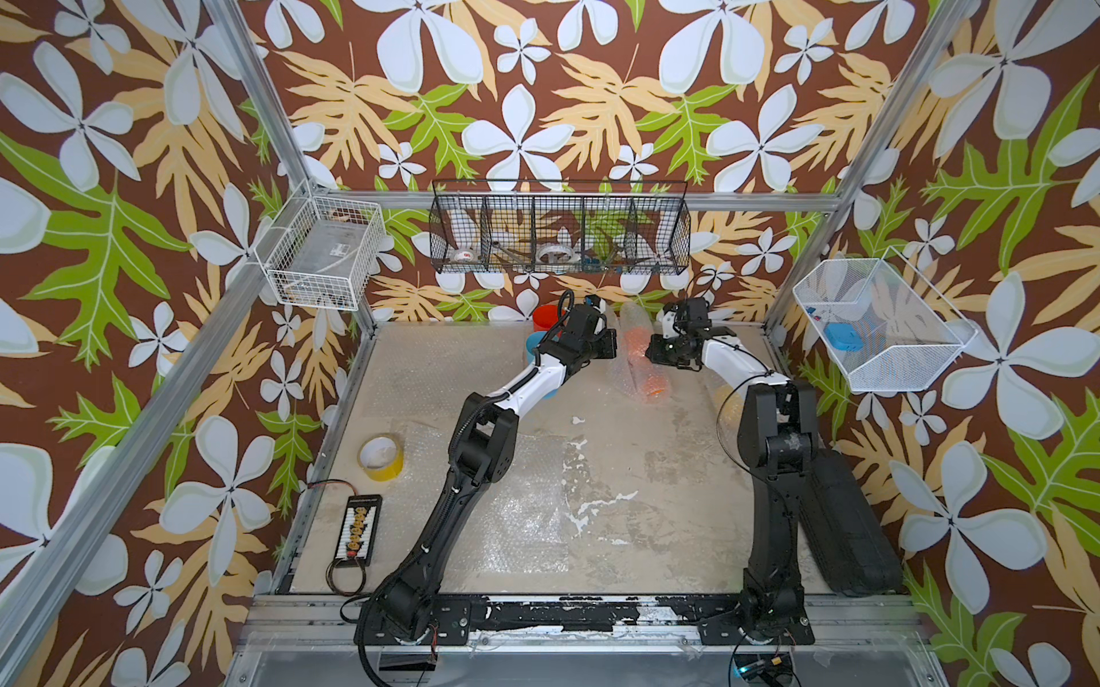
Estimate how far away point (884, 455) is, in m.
0.84
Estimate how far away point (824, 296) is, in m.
1.04
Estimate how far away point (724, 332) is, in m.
0.80
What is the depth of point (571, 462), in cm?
95.8
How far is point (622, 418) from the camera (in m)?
1.03
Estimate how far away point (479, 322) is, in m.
1.27
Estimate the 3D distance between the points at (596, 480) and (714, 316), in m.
0.65
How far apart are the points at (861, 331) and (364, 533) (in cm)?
108.6
